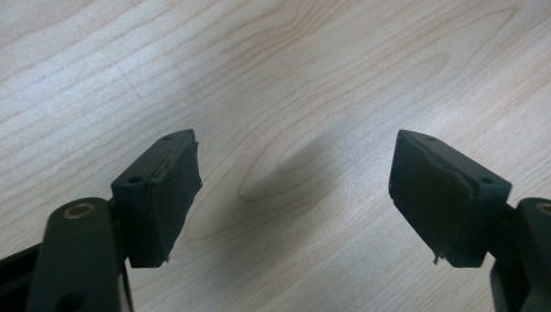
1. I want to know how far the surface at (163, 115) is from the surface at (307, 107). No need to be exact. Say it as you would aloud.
seven centimetres
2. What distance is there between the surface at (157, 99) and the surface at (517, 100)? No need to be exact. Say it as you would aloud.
eighteen centimetres
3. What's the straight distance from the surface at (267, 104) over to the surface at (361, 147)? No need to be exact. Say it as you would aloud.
five centimetres
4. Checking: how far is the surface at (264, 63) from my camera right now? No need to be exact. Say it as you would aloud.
thirteen centimetres
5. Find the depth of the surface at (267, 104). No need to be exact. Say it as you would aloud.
thirteen centimetres
